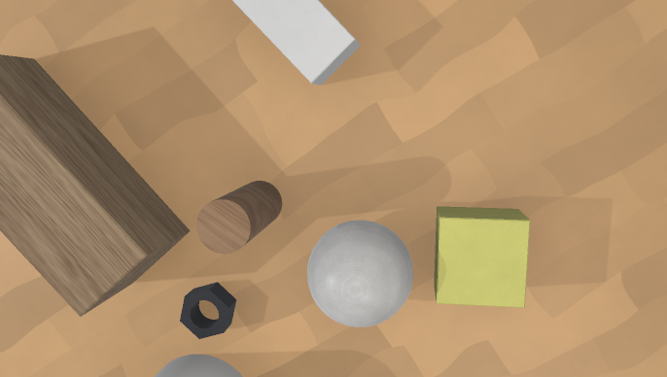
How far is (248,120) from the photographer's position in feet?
1.25

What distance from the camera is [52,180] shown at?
0.34 m

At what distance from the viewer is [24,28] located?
0.39 m

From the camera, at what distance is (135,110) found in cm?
39.2

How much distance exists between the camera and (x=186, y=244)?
402 mm

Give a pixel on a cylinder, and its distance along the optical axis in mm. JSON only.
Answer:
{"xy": [238, 217], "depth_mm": 312}

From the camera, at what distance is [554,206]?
0.36 metres

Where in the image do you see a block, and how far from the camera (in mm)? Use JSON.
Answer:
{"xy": [481, 257], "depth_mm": 336}

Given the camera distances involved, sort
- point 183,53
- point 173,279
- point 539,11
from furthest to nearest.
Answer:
1. point 173,279
2. point 183,53
3. point 539,11

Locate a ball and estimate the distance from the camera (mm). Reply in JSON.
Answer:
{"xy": [360, 273], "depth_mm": 320}

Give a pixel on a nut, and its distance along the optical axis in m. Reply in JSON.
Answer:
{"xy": [197, 317], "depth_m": 0.401}

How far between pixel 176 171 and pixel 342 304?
6.13 inches

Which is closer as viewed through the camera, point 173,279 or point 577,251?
point 577,251

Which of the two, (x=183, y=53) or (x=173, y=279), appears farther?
(x=173, y=279)

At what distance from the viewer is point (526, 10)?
34.8 centimetres

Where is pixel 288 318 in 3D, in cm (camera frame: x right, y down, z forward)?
(-3.2, 9.2, 40.0)

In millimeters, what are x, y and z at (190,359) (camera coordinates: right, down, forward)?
(-102, 122, 406)

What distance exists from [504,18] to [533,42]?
0.02 meters

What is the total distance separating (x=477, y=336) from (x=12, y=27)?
385mm

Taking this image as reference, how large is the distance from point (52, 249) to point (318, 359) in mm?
188

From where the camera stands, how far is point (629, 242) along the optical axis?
360 mm
